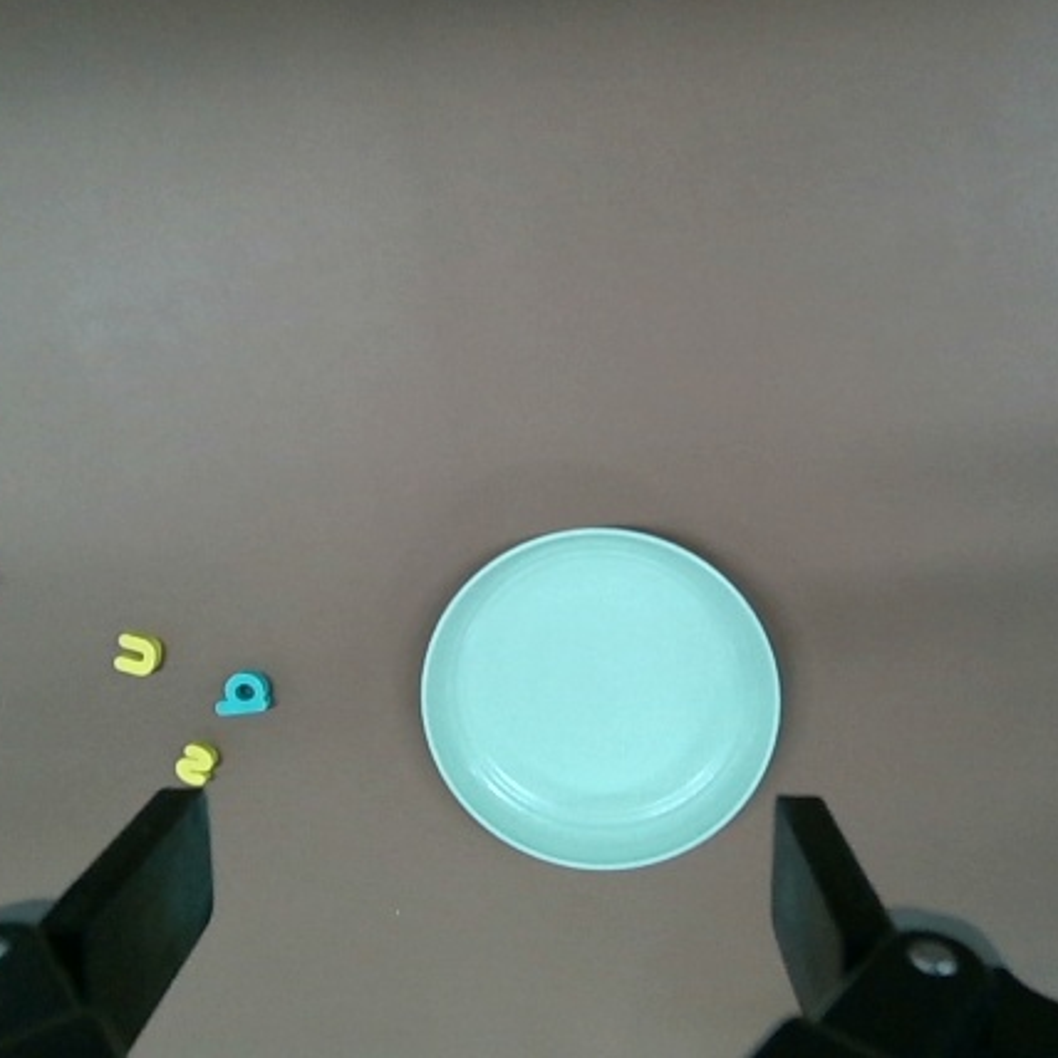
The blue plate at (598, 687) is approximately one hundred ninety-five millimetres in width.
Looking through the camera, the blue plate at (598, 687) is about five hundred forty-seven millimetres away.
